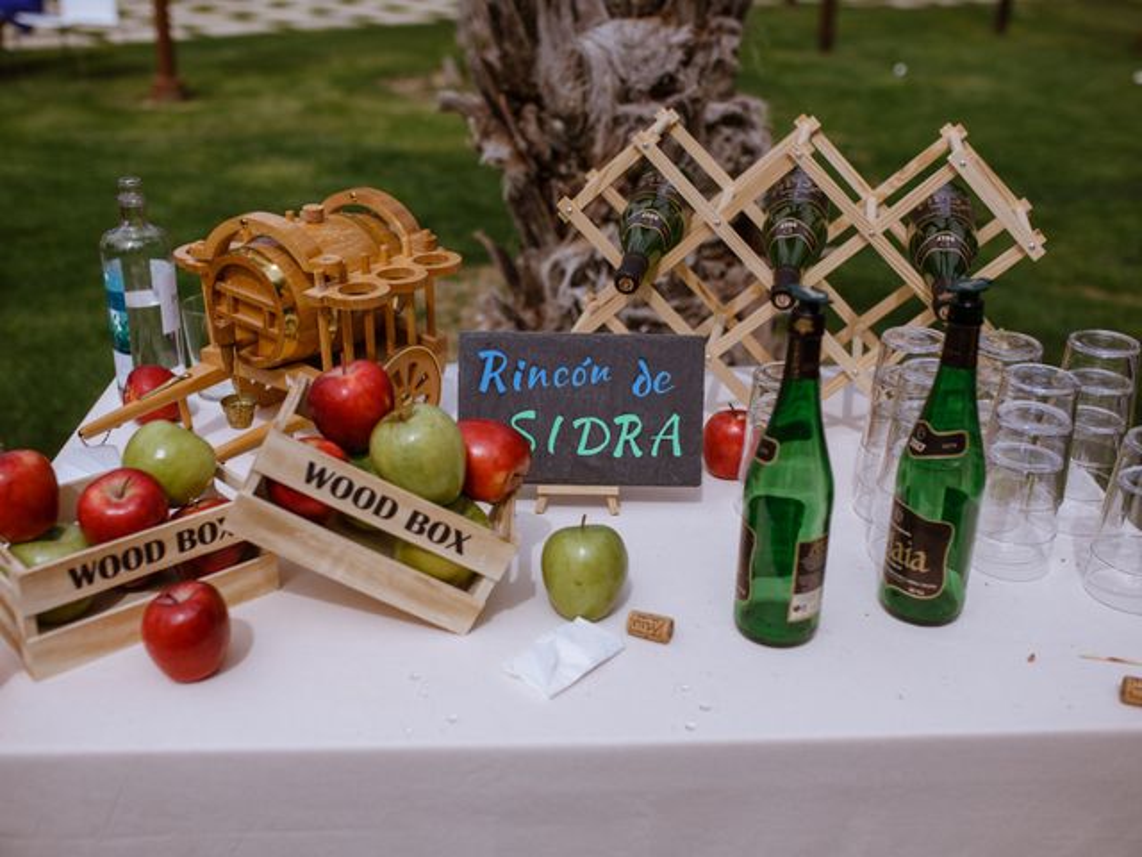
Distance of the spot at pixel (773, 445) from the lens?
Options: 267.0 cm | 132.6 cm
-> 132.6 cm
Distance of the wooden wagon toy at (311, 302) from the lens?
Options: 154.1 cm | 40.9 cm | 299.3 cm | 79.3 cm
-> 154.1 cm
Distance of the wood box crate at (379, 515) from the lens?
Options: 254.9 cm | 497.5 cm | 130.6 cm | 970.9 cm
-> 130.6 cm
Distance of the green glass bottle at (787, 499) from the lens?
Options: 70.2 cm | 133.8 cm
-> 133.8 cm
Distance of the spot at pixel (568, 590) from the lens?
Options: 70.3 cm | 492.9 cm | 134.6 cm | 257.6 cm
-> 134.6 cm
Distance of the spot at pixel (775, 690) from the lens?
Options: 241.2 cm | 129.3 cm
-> 129.3 cm
